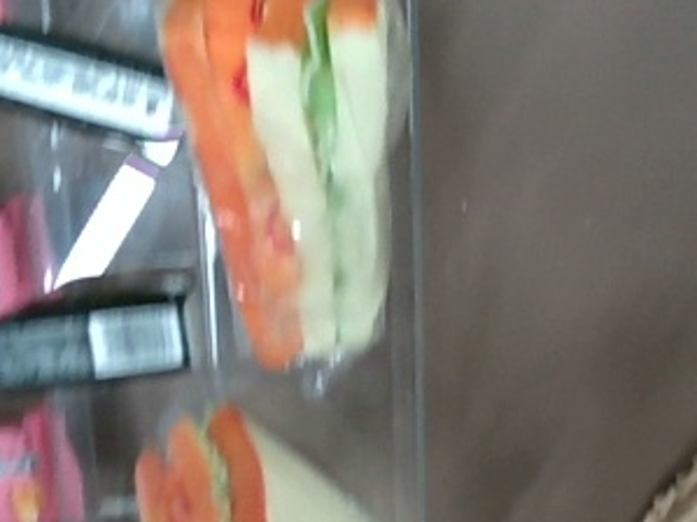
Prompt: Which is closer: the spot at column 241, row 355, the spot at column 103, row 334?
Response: The spot at column 103, row 334.

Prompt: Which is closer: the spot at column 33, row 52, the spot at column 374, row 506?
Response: The spot at column 33, row 52.

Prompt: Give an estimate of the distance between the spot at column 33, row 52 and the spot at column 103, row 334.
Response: 10.0 centimeters.

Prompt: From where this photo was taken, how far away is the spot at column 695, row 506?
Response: 43.1 centimeters.

